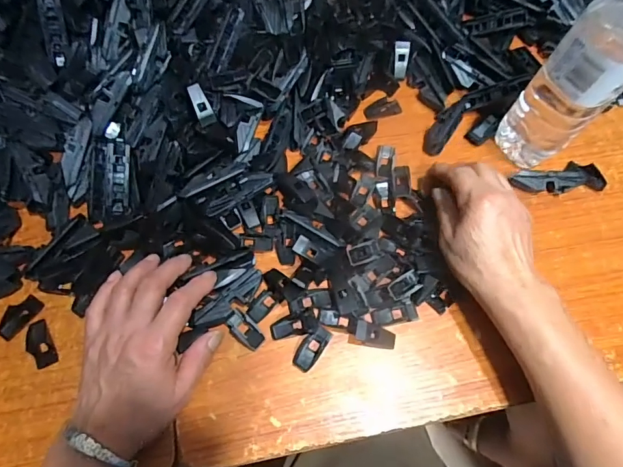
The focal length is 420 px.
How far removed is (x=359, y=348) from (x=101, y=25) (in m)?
0.43

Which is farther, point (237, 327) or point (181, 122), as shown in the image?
point (181, 122)

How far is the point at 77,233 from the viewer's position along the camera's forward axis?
0.40m

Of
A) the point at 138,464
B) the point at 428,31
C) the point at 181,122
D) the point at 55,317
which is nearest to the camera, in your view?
the point at 138,464

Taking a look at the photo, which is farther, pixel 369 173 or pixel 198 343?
pixel 369 173

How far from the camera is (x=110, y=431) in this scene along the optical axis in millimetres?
297

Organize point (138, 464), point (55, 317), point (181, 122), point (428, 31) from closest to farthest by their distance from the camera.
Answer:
1. point (138, 464)
2. point (55, 317)
3. point (181, 122)
4. point (428, 31)

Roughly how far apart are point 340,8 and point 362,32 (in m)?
0.04

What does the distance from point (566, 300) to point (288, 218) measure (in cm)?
28.0

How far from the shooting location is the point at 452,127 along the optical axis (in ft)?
1.58

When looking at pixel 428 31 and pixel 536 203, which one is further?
pixel 428 31

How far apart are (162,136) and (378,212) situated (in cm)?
23.3

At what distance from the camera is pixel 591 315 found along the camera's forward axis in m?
0.41

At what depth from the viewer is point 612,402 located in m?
0.30

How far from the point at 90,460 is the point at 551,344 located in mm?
348

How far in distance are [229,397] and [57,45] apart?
394 millimetres

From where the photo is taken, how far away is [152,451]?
12.98 inches

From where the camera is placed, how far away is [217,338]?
14.38 inches

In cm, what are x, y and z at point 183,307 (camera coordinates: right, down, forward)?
(-10.7, 6.1, 34.3)

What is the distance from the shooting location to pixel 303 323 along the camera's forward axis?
1.262 feet

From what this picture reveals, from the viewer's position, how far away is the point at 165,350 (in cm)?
32.4

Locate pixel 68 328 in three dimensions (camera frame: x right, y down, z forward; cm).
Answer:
(-22.4, 8.8, 37.6)

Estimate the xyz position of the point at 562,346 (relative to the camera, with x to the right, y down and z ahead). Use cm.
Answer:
(18.7, 8.4, 32.2)
